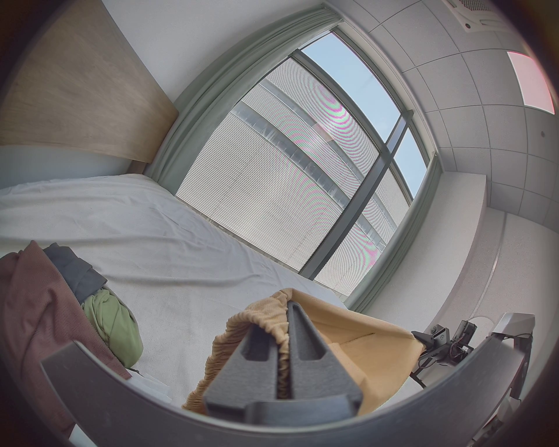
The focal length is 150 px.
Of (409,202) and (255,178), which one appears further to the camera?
(409,202)

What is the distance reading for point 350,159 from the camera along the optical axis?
138.6 cm

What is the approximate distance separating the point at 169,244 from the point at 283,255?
106.3 cm

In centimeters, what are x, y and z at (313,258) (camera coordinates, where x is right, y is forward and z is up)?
(34.9, 148.4, -35.3)

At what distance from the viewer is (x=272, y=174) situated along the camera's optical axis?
1.185 metres

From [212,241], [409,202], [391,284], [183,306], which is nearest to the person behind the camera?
[183,306]

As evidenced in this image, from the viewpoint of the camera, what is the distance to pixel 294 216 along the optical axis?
1343 millimetres

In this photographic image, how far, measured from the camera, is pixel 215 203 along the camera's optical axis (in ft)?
3.600

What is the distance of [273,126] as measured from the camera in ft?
3.595

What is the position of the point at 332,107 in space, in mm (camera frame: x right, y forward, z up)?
(524, 1201, 1128)

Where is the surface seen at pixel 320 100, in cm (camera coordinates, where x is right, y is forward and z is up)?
(39.4, 115.1, 115.5)

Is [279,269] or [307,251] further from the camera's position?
[307,251]

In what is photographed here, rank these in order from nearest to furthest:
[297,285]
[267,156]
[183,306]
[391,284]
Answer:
[183,306]
[297,285]
[267,156]
[391,284]

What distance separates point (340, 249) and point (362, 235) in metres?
0.311

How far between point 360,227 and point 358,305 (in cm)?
98.6

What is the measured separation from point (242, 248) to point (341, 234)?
3.058ft

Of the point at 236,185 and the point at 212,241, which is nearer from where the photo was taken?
the point at 212,241

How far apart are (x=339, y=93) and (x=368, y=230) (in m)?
1.463

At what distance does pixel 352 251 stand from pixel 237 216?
1.233 meters

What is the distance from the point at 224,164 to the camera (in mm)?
1053

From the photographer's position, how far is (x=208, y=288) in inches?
16.57

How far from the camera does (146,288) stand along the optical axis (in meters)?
0.260

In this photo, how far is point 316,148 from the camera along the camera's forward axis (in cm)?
125.2
